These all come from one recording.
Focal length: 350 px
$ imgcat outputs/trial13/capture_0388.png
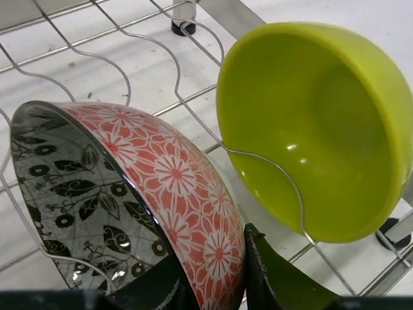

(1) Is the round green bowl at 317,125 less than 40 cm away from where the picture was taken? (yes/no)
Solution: yes
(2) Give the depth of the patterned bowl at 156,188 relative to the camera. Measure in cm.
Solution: 9.5 cm
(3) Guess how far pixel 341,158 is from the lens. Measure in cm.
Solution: 18.9 cm
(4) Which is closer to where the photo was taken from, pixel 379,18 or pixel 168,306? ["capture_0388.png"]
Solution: pixel 168,306
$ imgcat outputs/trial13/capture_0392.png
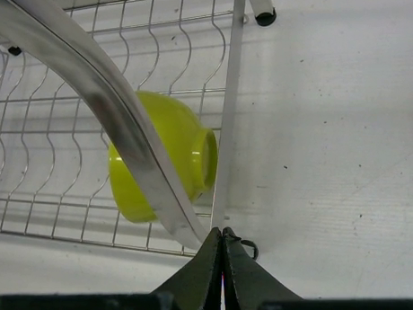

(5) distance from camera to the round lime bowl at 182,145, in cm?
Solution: 26.0 cm
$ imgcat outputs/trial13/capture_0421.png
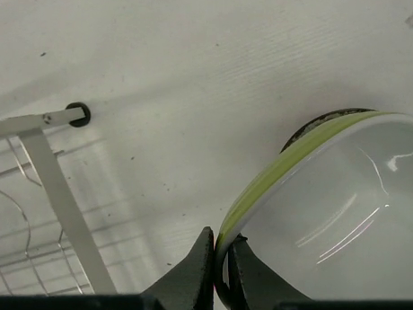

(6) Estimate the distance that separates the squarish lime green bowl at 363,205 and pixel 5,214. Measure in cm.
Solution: 35.4 cm
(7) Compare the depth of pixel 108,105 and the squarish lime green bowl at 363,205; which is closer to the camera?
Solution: the squarish lime green bowl at 363,205
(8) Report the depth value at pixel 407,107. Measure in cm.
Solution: 28.0 cm
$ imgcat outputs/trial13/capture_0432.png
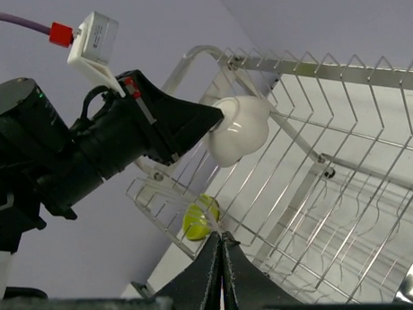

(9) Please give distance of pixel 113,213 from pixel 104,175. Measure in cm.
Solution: 56.0 cm
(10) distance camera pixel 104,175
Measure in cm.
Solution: 34.8 cm
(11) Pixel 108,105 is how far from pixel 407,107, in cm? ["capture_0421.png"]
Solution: 25.5 cm
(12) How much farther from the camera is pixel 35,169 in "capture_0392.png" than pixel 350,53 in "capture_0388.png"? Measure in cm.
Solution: 32.7 cm
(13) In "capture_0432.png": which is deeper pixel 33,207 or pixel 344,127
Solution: pixel 344,127
